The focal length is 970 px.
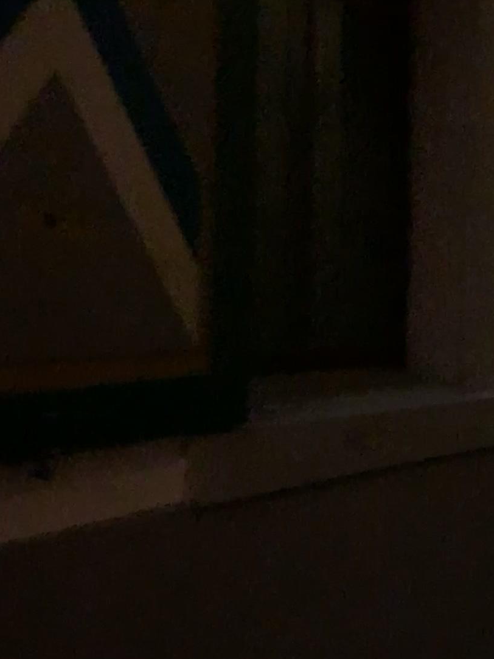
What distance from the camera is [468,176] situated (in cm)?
266

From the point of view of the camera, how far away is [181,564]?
5.84ft

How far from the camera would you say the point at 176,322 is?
174 centimetres

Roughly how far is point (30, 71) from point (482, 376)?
1.66 meters

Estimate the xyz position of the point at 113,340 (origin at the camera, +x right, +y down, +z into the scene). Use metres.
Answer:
(-0.22, 0.02, 1.62)

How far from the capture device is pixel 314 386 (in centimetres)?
232

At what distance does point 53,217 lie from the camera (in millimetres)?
1502

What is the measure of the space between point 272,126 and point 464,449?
39.0 inches

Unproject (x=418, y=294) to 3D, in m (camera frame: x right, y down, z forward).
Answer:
(0.48, -0.10, 2.69)

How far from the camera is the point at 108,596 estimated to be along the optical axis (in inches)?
65.1

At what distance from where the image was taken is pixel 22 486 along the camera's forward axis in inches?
60.2

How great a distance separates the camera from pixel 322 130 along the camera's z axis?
8.26 feet

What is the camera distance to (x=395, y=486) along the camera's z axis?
2334mm

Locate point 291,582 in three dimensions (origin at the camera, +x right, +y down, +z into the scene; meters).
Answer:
(0.09, 0.51, 2.03)
